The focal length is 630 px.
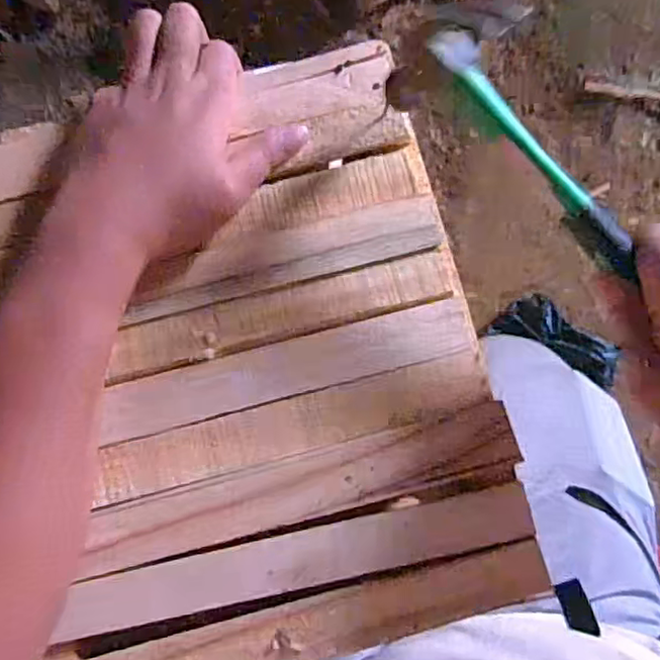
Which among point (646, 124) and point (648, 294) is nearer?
point (648, 294)

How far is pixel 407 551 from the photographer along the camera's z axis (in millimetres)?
359

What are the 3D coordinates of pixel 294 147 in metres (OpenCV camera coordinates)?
(-0.022, -0.109, 0.376)

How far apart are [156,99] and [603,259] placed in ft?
0.846

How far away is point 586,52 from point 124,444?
2.892 ft

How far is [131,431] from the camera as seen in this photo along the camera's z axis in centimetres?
36.6

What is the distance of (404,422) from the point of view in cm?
36.7

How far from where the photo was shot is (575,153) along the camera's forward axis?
0.911 m

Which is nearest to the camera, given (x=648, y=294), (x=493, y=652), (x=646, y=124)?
(x=648, y=294)

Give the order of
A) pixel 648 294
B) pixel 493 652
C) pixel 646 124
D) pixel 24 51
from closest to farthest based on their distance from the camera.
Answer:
pixel 648 294 → pixel 493 652 → pixel 24 51 → pixel 646 124

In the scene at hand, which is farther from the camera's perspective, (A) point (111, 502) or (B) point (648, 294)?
(A) point (111, 502)

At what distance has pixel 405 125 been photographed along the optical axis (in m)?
0.386

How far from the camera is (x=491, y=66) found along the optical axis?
91.2 cm

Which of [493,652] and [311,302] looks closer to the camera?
[311,302]

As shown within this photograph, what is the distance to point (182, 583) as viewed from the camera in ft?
1.213

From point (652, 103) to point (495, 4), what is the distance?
0.266 metres

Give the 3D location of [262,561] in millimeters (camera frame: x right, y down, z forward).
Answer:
(-40, 135, 368)

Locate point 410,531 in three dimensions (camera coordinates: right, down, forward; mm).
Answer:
(45, 114, 360)

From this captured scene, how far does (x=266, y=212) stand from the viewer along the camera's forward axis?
38.1cm

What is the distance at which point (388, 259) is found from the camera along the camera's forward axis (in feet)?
1.231

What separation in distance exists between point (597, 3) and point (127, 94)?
2.753 ft

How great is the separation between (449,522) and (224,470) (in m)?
0.133

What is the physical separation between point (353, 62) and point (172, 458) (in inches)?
10.48
